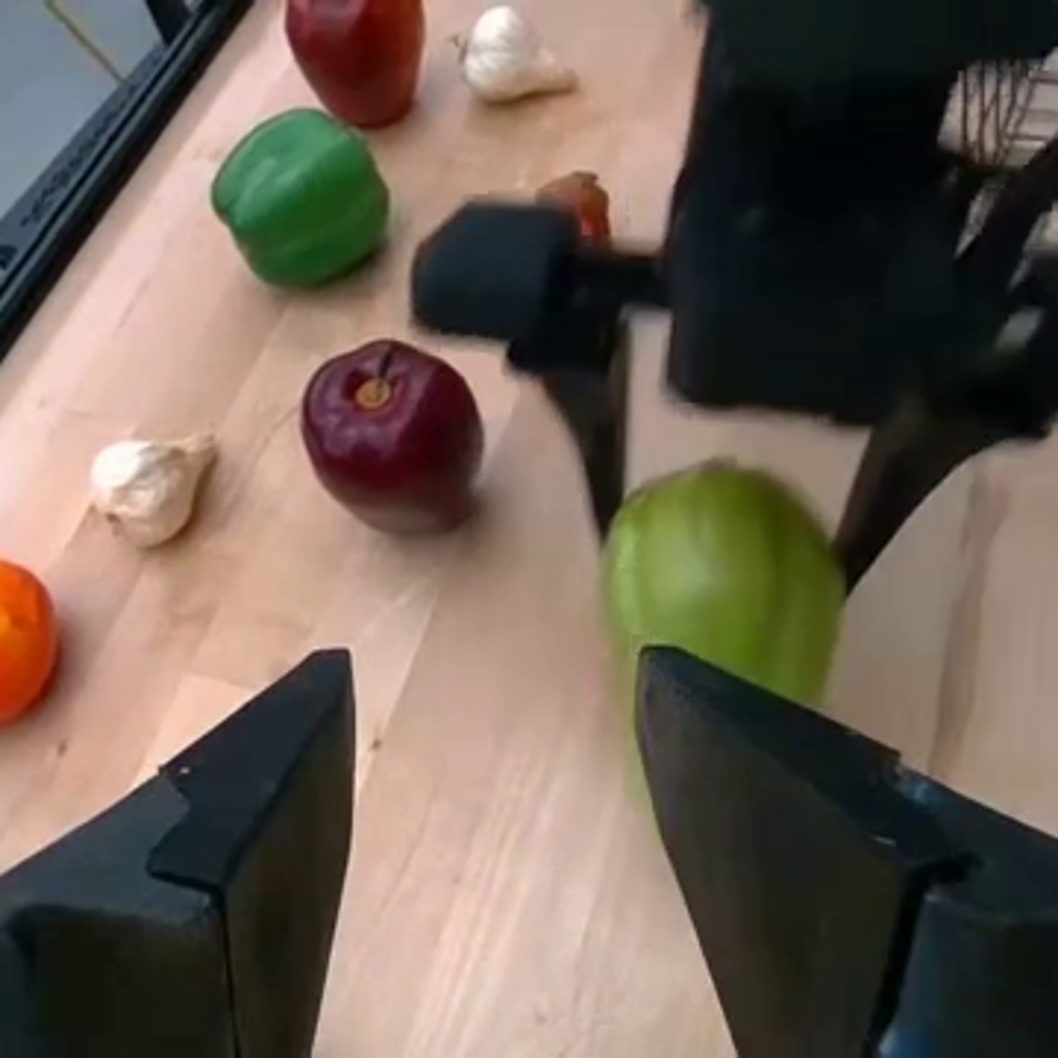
### In the real world, how wide is the dark red apple seen at (389, 412)? I need it in metres. Use a full sentence.
To fit around the dark red apple seen at (389, 412), the fingers should spread 0.071 m.

### The green pepper seen at (298, 189): how wide? I need it in metres. Use a full sentence.
The green pepper seen at (298, 189) is roughly 0.077 m across.

### Need depth of the green pepper seen at (298, 189) from the camera. I need it in metres. Use a full sentence.
The green pepper seen at (298, 189) appears at a camera distance of 0.461 m.

### What's the z-distance of the dark red apple seen at (389, 412) from the camera? I need it in metres. Use a full sentence.
Relative to the camera, the dark red apple seen at (389, 412) sits at a depth of 0.359 m.

### Between the green pepper seen at (298, 189) and the dark red apple seen at (389, 412), how far is it? I need it in metres. Use a full sentence.
The green pepper seen at (298, 189) lies at a distance from the dark red apple seen at (389, 412) of about 0.166 m.

